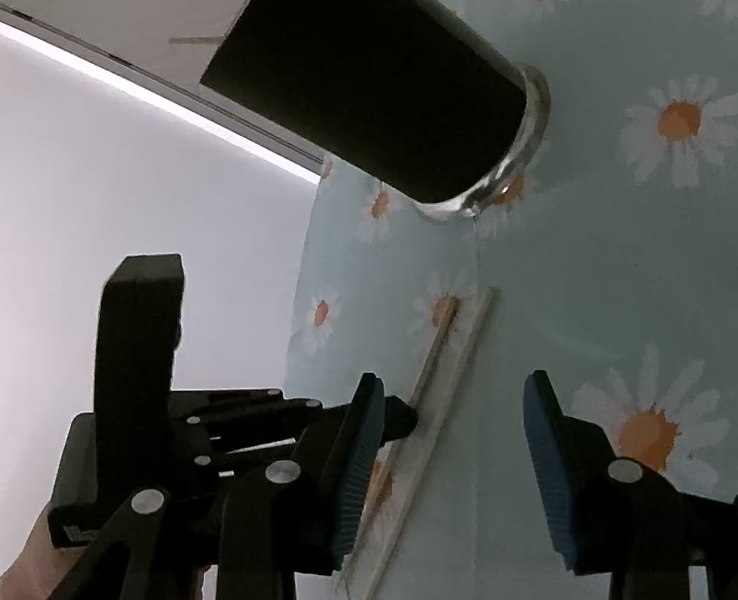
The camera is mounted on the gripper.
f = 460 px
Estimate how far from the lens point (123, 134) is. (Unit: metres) I'd say 1.414 m.
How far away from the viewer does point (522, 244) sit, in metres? 0.213 m from the camera.
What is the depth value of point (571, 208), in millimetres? Its depth is about 193 mm.
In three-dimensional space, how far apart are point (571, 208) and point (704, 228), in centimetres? I'd say 6.8 cm.
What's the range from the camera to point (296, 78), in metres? Estimated at 0.189 m.
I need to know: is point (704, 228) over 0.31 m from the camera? No
